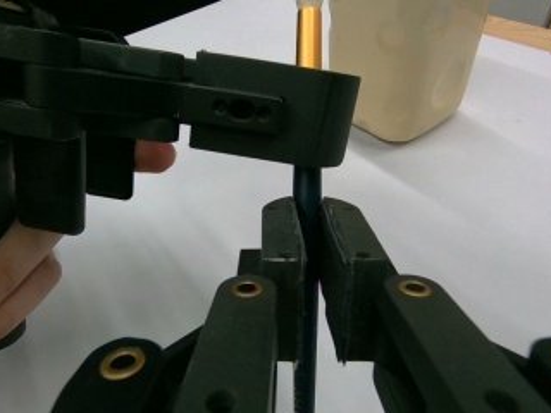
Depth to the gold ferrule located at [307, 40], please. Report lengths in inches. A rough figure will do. about 3 inches
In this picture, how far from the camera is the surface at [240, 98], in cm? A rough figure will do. about 9 centimeters
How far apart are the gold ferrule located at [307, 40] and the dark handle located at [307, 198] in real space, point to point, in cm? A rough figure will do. about 4 centimeters
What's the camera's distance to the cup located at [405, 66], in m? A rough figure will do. about 0.22 meters
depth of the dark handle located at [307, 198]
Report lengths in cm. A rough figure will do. about 9 centimeters
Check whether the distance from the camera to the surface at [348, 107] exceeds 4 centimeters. yes
